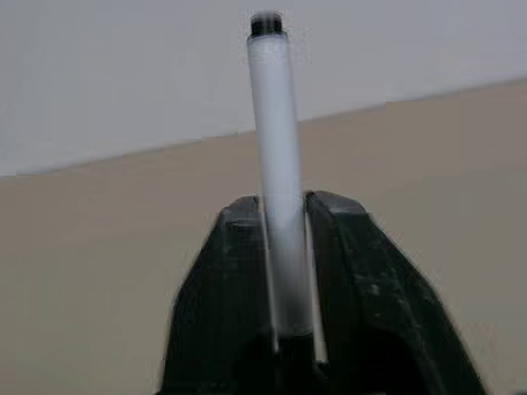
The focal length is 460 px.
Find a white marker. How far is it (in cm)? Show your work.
Position in the image: (275, 116)
Edge pixels: (265, 14), (295, 336)
Apparent size = sqrt((295 - 265)^2 + (336 - 14)^2) = 323 px
True size: about 6.6 cm
Distance from the camera = focal length * true size / apparent size = 460 * 6.6 / 323 = 9.4 cm
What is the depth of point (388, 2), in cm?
53.9
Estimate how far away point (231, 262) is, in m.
0.072
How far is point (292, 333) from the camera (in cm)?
9.1
